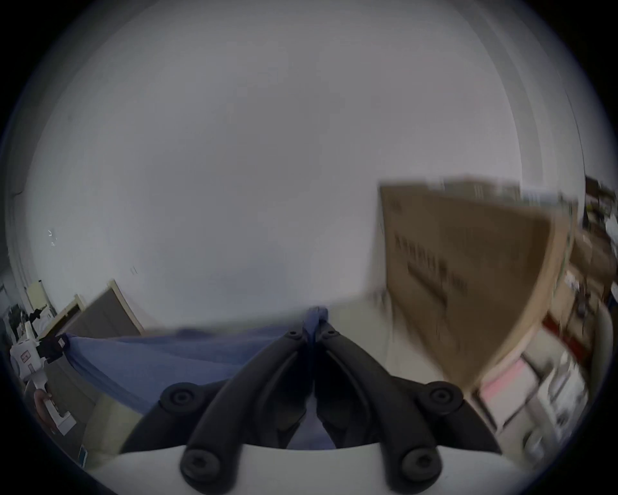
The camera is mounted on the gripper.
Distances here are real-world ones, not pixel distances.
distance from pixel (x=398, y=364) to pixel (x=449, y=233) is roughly 40.0 cm
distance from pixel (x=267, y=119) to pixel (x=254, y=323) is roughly 85.7 cm
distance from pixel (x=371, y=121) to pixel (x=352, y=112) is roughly 8.2 cm
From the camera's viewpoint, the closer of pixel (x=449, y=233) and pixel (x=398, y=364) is pixel (x=449, y=233).
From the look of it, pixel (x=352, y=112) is 55.6 cm from the camera.
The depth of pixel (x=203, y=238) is 67.0 cm.
